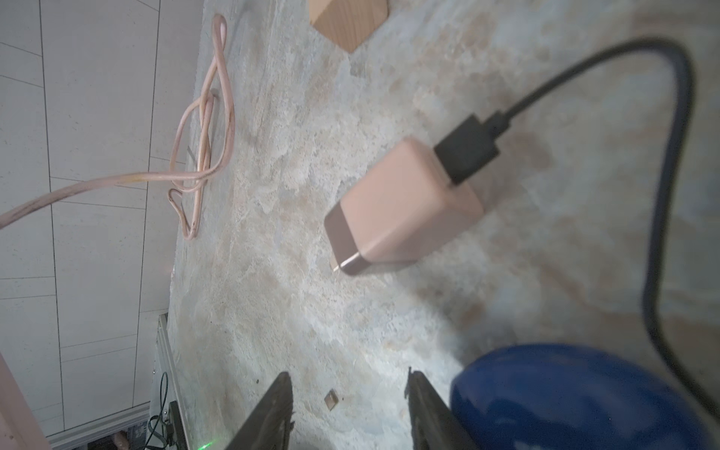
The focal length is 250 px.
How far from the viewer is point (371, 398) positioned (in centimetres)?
13.6

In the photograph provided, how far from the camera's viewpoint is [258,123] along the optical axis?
0.23 m

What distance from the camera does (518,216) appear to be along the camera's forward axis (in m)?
0.09

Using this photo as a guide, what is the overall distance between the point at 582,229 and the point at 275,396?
0.11m

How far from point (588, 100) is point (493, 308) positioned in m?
0.07

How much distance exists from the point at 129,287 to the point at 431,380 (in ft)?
2.20

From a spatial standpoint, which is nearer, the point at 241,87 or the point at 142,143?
the point at 241,87

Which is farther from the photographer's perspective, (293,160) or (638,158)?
(293,160)

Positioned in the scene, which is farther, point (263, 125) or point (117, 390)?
point (117, 390)

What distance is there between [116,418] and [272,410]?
2.955 ft

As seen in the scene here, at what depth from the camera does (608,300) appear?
0.07 metres

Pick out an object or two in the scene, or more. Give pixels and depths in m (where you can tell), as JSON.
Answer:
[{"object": "beige adapter", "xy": [401, 202], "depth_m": 0.075}, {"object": "black cable", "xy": [669, 194]}, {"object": "blue shaver", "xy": [564, 398], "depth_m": 0.059}]

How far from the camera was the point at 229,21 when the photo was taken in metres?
0.28

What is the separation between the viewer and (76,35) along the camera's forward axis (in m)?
0.36

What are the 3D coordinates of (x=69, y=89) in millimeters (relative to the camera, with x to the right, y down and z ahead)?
(-416, -209, 376)

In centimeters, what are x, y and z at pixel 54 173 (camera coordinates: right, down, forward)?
(-47.0, -9.9, 40.3)

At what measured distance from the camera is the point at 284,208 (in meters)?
0.20

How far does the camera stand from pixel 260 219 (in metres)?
0.23
